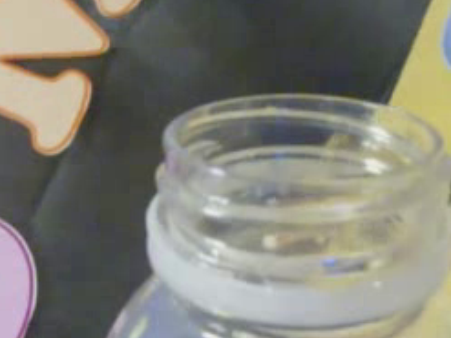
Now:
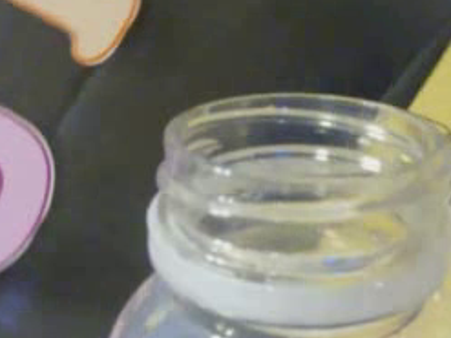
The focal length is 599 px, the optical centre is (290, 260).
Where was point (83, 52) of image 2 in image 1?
[44, 143]
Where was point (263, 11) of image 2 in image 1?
[209, 80]
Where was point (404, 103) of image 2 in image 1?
hidden
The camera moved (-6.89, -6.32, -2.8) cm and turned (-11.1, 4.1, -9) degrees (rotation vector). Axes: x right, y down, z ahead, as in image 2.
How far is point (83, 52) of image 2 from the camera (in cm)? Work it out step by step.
Match in image 1: (44, 143)
Lens distortion: too large to triangulate
Depth ≈ 66.9 cm
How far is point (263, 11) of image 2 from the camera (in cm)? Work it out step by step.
Match in image 1: (209, 80)
Lens distortion: too large to triangulate
Depth ≈ 70.6 cm
